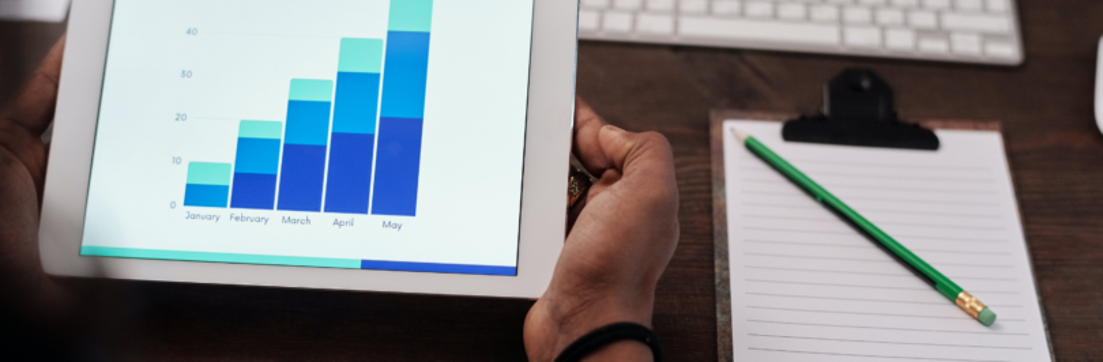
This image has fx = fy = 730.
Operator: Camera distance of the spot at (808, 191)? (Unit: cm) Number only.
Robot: 42.4
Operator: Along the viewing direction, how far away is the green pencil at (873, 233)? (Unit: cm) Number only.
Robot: 40.8
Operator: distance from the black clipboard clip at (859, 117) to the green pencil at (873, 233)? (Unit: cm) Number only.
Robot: 8.1
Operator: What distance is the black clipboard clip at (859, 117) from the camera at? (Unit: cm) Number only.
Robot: 45.0
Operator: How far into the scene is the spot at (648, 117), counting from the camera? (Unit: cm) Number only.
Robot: 45.1
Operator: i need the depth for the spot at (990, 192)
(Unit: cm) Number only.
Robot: 42.9
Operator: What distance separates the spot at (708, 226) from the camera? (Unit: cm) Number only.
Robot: 41.9
